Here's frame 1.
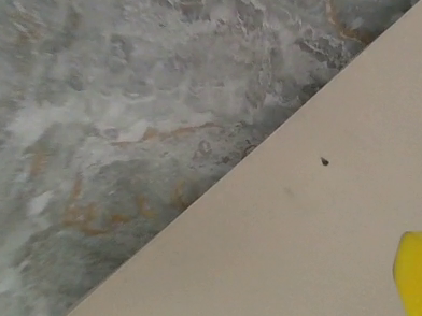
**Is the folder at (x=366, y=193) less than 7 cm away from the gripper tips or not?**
No.

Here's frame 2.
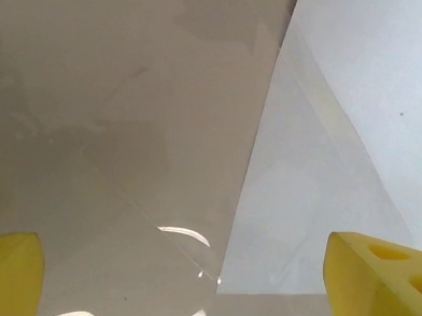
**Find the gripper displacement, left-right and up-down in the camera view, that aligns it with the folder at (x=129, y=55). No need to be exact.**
Translate 2 cm left and 3 cm up.

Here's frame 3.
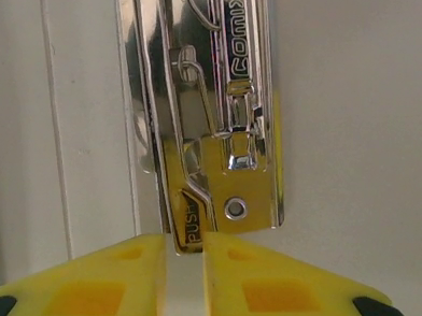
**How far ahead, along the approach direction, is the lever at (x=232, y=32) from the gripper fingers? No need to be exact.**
Something like 3 cm.

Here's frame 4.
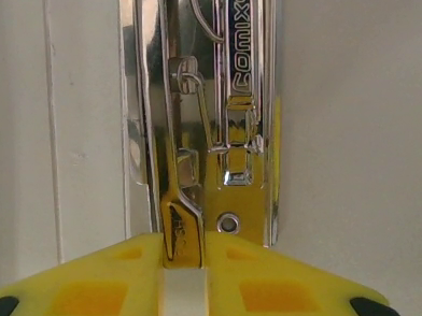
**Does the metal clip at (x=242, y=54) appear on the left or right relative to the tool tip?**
Easy: right.

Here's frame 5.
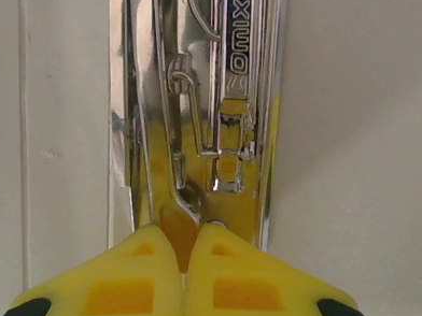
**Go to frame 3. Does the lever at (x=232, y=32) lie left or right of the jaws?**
Going by the photo, right.

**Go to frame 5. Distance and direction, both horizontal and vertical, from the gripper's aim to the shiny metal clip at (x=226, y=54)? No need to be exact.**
The move is 1 cm right and 4 cm up.

